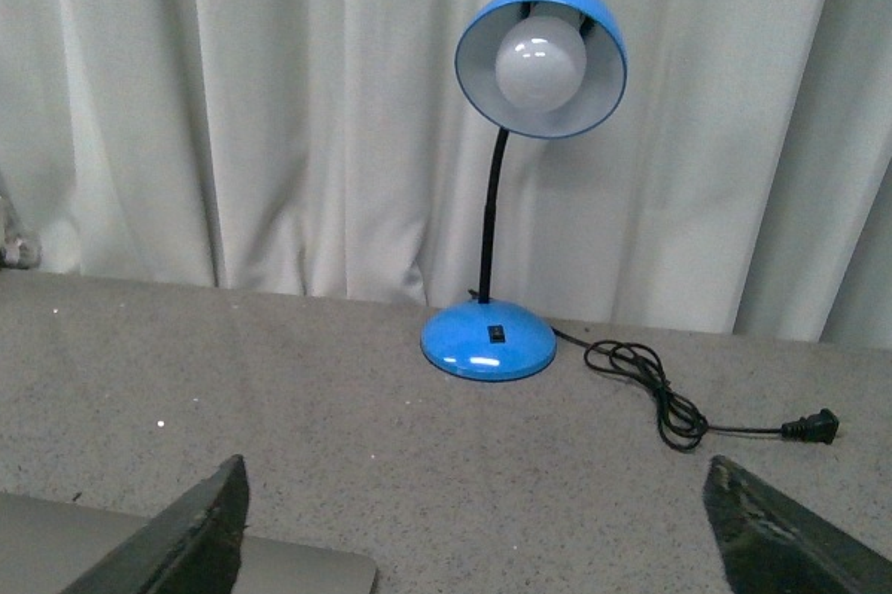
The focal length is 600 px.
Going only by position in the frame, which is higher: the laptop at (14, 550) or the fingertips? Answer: the fingertips
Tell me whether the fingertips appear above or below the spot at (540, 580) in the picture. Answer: above
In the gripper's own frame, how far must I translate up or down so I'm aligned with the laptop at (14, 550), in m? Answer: 0.248 metres down
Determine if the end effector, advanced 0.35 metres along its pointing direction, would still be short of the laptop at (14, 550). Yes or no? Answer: no
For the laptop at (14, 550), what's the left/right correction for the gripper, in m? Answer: 0.276 metres left
